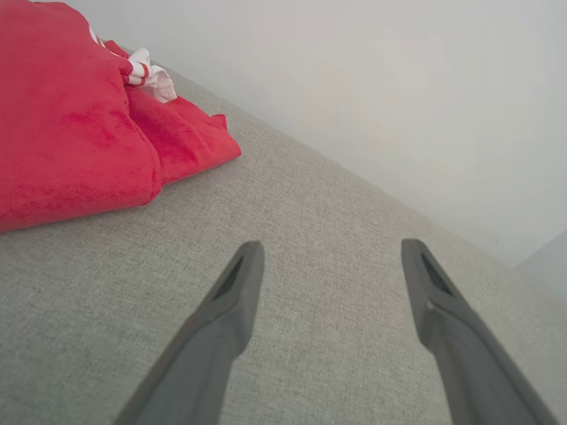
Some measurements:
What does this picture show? It shows an open gripper over a grey surface, with red and white cloth lying off to the left.
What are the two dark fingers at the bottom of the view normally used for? Gripping and holding objects
Point [214, 299] — depth, in centimeters? 8.6 cm
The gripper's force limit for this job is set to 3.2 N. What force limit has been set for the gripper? 3.2 N
How much further away from here is point [202, 142] than the point located at [50, 125], in centimeters? 6.7 cm
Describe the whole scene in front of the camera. A bundle of red fabric with a bit of white lies on a plain grey surface at the upper left. A pale wall runs along the back, and two dark gripper fingers reach in from the bottom. The area between the fingers is empty.
